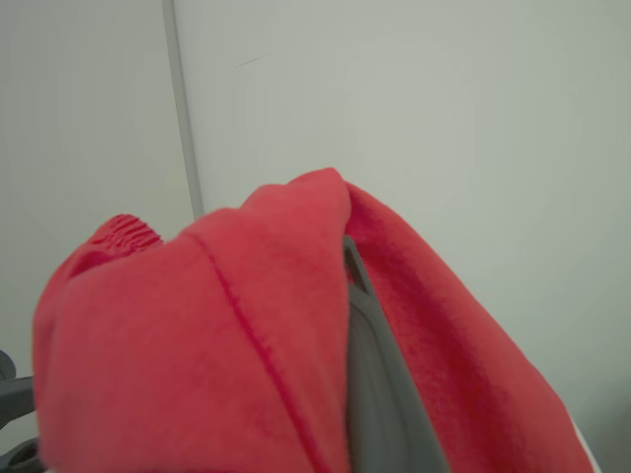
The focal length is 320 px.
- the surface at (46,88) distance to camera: 496 mm
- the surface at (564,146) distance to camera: 415 mm
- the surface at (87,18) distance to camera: 525 mm
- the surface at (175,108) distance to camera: 675 mm
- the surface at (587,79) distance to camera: 385 mm
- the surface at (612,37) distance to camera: 362 mm
